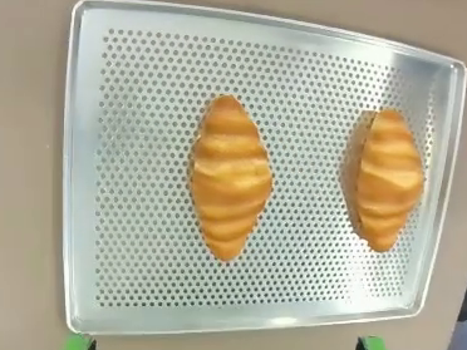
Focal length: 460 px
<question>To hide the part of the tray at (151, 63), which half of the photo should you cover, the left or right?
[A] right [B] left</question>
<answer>[B]</answer>
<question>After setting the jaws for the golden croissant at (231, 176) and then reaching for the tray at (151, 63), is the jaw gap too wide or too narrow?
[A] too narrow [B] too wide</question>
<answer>[A]</answer>
